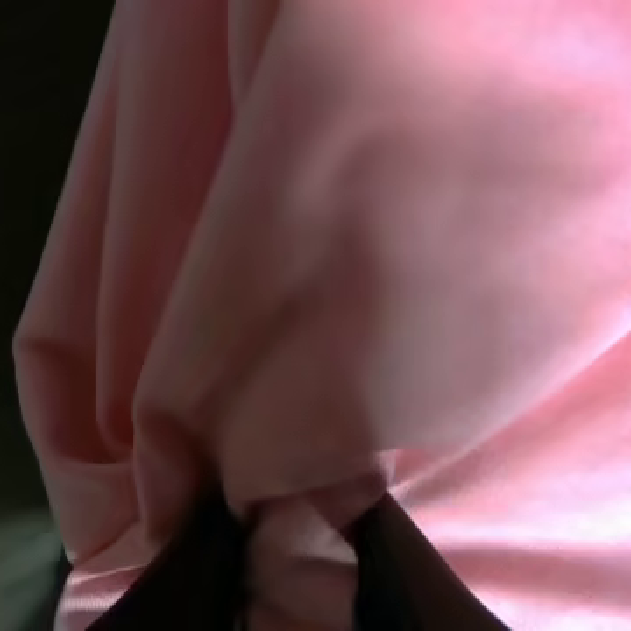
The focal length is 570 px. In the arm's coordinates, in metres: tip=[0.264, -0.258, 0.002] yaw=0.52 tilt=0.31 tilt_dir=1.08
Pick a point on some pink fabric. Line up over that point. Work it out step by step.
Pink fabric: pixel (446, 255)
Going straight down, the gripper lands at: (282, 518)
Offset right in the image ≈ 0.023 m
Offset up in the image ≈ 0.046 m
Image right, in the arm's axes = (cos(yaw), sin(yaw)) = (cos(0.52), sin(0.52)) = (0.868, 0.497)
Image up, in the arm's axes = (-sin(yaw), cos(yaw)) = (-0.497, 0.868)
Move = offset right × image right + offset up × image up = 0.023 × (0.868, 0.497) + 0.046 × (-0.497, 0.868) = (-0.003, 0.051) m
Goal = tip + move = (0.264, -0.258) + (-0.003, 0.051) = (0.261, -0.207) m
Length of the move = √((-0.003)² + 0.051²) = 0.051 m
Lined up already (within 0.02 m)? 0.051 ≥ 0.02, so no
